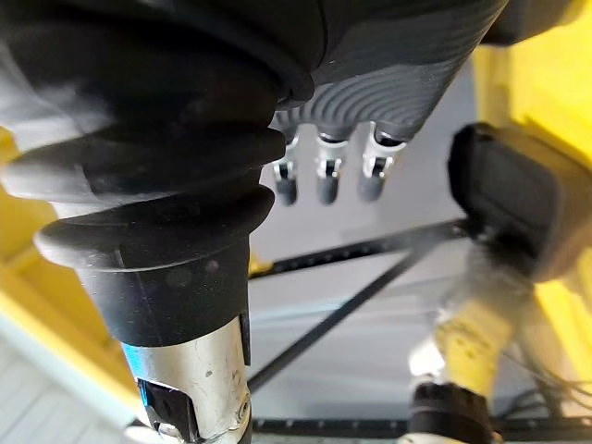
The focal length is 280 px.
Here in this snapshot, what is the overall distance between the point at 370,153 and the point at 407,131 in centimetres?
4.0

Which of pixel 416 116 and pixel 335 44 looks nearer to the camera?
pixel 335 44

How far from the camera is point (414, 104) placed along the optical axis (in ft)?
0.328

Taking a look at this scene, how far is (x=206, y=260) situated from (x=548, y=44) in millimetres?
245

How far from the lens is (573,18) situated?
0.152 metres

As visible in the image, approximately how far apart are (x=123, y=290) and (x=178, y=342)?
2.3 centimetres

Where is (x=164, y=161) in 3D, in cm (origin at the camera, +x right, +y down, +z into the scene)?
(-2.3, -1.3, 5.2)

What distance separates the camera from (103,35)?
0.040 meters

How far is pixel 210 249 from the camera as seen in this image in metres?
0.066

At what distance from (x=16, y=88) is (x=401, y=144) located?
0.150m

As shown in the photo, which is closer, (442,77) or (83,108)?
(83,108)

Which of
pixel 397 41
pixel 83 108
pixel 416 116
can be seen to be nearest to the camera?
pixel 83 108

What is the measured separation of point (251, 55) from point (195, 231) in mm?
37

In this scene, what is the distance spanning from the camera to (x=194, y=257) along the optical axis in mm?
66

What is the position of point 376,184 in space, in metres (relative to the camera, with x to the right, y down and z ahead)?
(0.059, -0.032, 0.187)

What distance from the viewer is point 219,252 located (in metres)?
0.076

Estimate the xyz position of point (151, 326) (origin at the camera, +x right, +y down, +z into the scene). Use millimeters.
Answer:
(-40, 27, 82)

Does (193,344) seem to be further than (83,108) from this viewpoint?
Yes

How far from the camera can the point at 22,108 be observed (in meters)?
0.045

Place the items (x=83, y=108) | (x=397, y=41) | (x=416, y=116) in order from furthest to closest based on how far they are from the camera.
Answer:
1. (x=416, y=116)
2. (x=397, y=41)
3. (x=83, y=108)

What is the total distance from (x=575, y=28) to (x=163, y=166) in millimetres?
238

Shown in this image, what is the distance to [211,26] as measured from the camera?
4.4 centimetres

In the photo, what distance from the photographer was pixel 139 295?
0.076 m
